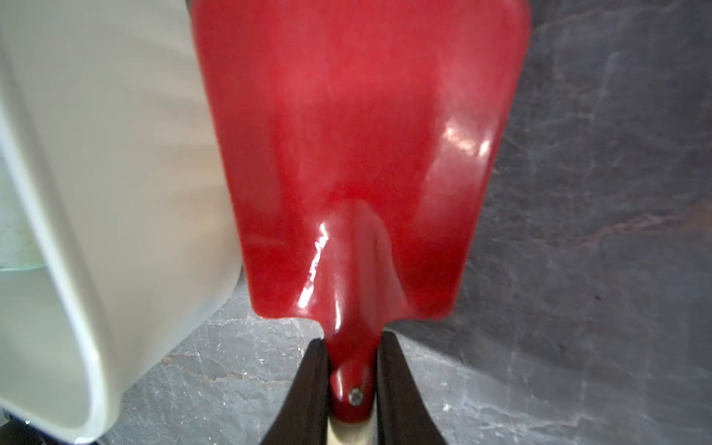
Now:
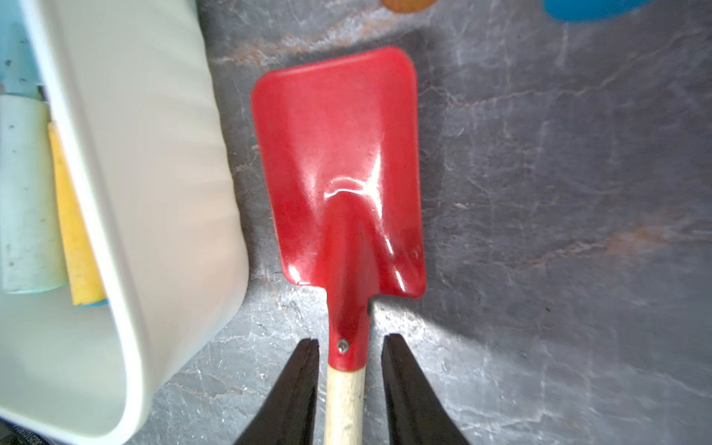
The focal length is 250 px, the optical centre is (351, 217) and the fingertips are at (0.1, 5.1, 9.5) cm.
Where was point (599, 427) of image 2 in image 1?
[651, 436]
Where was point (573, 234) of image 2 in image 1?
[641, 203]
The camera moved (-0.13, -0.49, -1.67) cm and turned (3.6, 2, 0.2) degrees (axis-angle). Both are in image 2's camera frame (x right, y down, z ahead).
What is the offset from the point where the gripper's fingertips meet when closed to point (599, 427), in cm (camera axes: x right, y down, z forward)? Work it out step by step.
In image 1: (651, 436)
Lens distortion: small
With the camera's turn undone = (651, 436) rotated by (-3.6, -2, -0.2) degrees = (648, 454)
Disparity in x = 648 - 599 = 49 px
Pixels from centre = 648 - 351 = 297 px
Depth = (focal length * move right - pixels from centre * move ahead) / disparity = (250 * (-0.13) - 297 * (-1.67)) / 49 = (-32.5 - (-495.99)) / 49 = 463.49 / 49 = 9.5 cm
Right of the camera: about 9.4 cm
Down from the camera: about 7.4 cm
Offset = (right, down, depth) - fingertips = (9.4, 7.4, 9.5) - (0.1, 5.1, 9.5) = (9.3, 2.3, 0.0) cm
Would the fingertips close on that exact spot? no
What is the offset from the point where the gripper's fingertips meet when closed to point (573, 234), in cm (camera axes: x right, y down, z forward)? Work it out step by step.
In image 1: (641, 203)
Lens distortion: small
With the camera's turn undone = (641, 203) rotated by (-3.6, -2, -0.2) degrees = (621, 218)
Disparity in x = 621 - 573 = 48 px
Pixels from centre = 621 - 351 = 270 px
Depth = (focal length * move right - pixels from centre * move ahead) / disparity = (250 * (-0.13) - 270 * (-1.67)) / 48 = (-32.5 - (-450.9)) / 48 = 418.4 / 48 = 8.7 cm
Right of the camera = (x - centre x) * depth / focal length = (573 - 351) * 8.7 / 250 = 7.7 cm
Down from the camera = (y - centre y) * depth / focal length = (234 - 217) * 8.7 / 250 = 0.6 cm
Offset = (right, down, depth) - fingertips = (7.7, 0.6, 8.7) - (0.1, 5.1, 9.5) = (7.6, -4.5, -0.8) cm
Would the fingertips close on that exact spot? no
